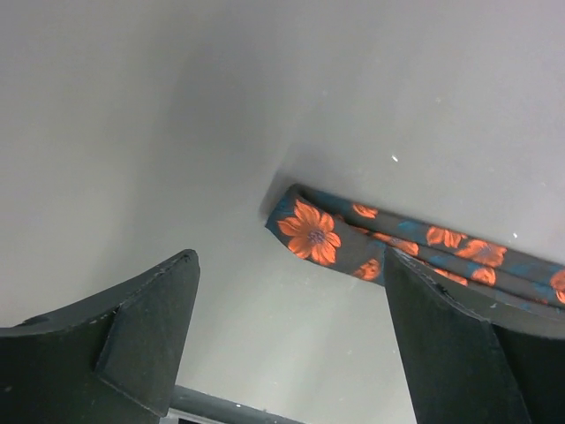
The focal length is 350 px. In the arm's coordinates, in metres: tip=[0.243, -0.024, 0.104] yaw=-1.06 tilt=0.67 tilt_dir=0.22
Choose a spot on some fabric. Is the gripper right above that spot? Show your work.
Fabric: at (336, 233)
Going straight down, the gripper lands at: (261, 211)
Error right in the picture ≈ 0.044 m
Error up in the picture ≈ -0.011 m
Picture right, in the arm's axes = (cos(yaw), sin(yaw)) = (cos(-1.06), sin(-1.06)) = (0.489, -0.872)
Picture up, in the arm's axes = (-sin(yaw), cos(yaw)) = (0.872, 0.489)
Move = error right × picture right + error up × picture up = 0.044 × (0.489, -0.872) + (-0.011) × (0.872, 0.489) = (0.012, -0.044) m
Goal = tip + move = (0.243, -0.024) + (0.012, -0.044) = (0.255, -0.068) m
Length of the move = √(0.012² + (-0.044)²) = 0.046 m
Lined up (within 0.02 m)? 0.046 ≥ 0.02, so no
